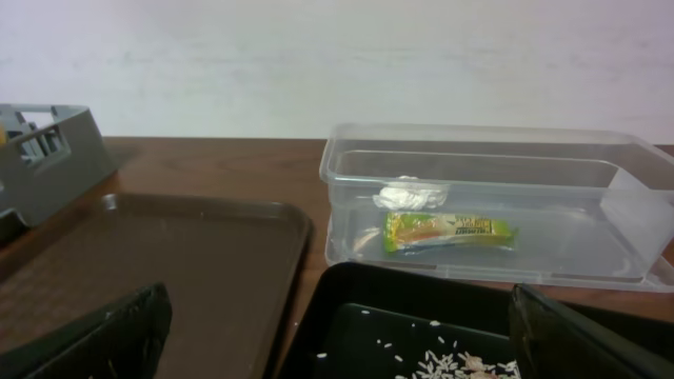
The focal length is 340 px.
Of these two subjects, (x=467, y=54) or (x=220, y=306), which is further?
(x=467, y=54)

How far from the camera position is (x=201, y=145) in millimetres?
610

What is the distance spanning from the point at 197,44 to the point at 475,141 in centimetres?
46.0

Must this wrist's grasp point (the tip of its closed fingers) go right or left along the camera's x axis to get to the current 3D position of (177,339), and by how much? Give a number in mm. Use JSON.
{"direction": "left", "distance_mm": 127}

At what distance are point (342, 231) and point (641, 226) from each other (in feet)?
0.89

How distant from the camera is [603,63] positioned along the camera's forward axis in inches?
20.26

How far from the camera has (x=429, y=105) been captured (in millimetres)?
573

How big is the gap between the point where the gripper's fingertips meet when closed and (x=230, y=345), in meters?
0.21

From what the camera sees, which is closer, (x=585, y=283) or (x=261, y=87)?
(x=585, y=283)

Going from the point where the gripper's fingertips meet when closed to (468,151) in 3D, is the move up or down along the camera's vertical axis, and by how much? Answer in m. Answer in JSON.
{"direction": "up", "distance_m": 0.076}

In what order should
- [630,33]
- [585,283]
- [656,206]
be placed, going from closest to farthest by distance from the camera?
1. [656,206]
2. [585,283]
3. [630,33]

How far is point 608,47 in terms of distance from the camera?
504 mm

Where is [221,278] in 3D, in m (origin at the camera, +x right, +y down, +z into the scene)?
(-0.109, 0.088, 0.331)

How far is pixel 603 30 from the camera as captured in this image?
492 mm

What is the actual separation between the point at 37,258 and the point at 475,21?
2.076 ft

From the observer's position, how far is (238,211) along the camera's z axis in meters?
0.42

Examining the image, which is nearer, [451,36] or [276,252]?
[276,252]

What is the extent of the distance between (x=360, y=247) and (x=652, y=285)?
0.27 metres

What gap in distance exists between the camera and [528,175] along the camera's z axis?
1.257 ft

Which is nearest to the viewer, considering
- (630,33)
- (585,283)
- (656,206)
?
(656,206)

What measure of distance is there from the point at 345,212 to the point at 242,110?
376 millimetres

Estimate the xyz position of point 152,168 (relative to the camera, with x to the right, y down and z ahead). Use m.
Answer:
(-0.287, -0.030, 0.537)

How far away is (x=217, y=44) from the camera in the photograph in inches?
21.84

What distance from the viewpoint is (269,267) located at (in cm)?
34.2

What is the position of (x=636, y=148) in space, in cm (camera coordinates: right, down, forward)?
(30.5, -3.9, 34.1)

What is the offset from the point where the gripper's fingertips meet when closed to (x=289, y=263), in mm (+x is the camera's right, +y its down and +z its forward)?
(-45, 42, 251)

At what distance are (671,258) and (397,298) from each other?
11.46 inches
